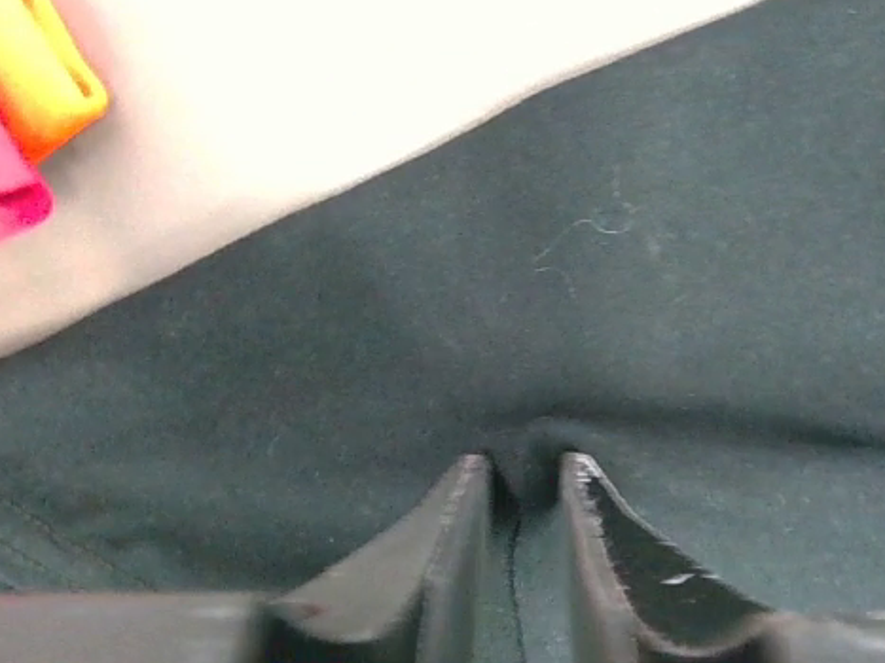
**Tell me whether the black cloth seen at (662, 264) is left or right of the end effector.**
Right, judging by the image.

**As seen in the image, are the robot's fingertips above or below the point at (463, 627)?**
The robot's fingertips appear above the point at (463, 627) in the image.

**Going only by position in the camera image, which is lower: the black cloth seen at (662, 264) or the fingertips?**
In the camera image, the fingertips appear lower than the black cloth seen at (662, 264).

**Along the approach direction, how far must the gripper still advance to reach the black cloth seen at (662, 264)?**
That'd be 3.0 cm.

